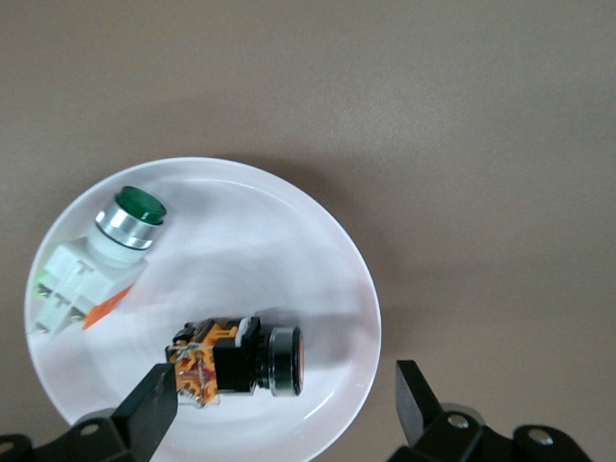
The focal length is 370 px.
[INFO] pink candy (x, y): Pink candy not visible
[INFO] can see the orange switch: Yes
